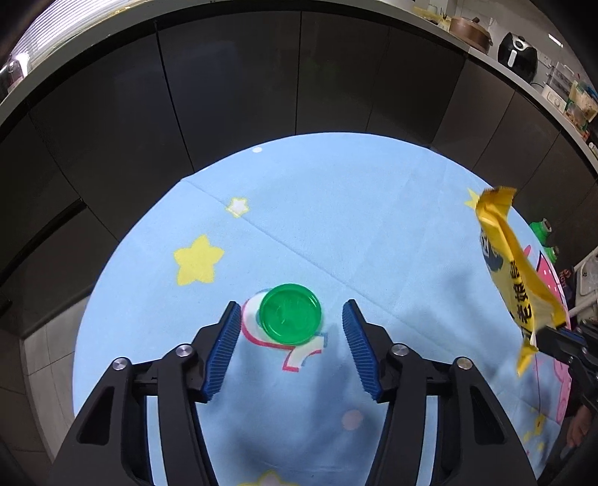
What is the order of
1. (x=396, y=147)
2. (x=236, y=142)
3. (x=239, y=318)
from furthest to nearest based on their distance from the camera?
1. (x=236, y=142)
2. (x=396, y=147)
3. (x=239, y=318)

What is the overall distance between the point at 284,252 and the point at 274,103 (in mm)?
562

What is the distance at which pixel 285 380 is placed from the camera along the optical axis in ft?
0.390

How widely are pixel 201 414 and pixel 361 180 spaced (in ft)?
0.730

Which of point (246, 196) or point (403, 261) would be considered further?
point (246, 196)

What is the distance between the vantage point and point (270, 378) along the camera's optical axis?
4.69 inches

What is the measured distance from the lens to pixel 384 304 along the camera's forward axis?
0.468ft

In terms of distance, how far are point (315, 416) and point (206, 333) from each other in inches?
3.14

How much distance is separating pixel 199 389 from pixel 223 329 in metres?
0.037

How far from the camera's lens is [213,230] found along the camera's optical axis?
16.7 centimetres

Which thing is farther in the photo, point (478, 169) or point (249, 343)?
point (478, 169)

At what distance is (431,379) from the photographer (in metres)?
0.064

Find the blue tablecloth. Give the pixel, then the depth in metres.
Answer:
[336, 232], 0.169 metres

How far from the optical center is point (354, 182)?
19.6cm

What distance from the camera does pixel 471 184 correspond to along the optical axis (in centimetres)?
21.1

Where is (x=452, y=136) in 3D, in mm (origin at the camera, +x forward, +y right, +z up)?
(996, 951, 688)

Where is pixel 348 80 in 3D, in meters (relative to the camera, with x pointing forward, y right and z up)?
(0.570, 0.176, 0.547)

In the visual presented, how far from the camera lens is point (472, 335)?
0.129m
